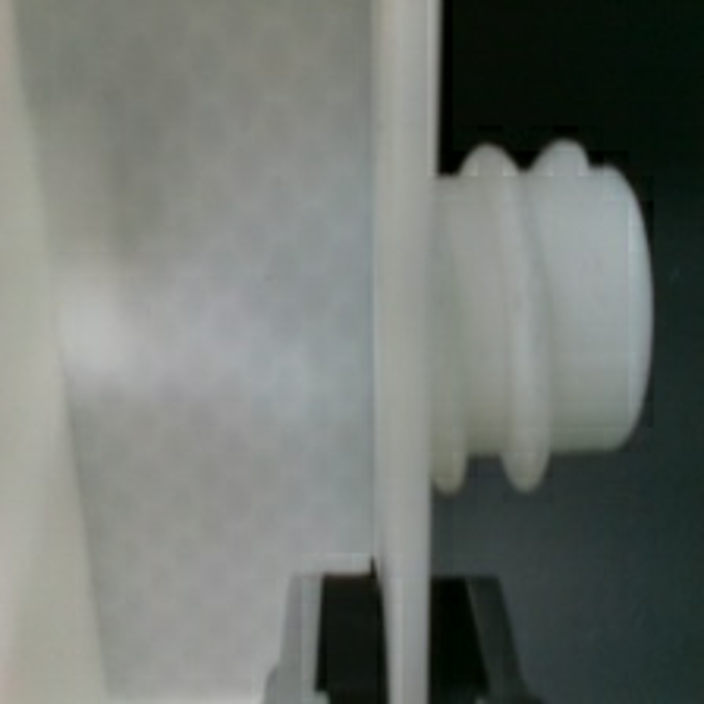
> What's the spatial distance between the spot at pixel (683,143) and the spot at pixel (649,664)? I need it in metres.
0.070
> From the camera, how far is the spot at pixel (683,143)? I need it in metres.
0.099
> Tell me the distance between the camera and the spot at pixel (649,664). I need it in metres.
0.121
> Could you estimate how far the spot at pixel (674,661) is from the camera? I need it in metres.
0.121
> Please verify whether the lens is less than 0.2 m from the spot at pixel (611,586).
Yes
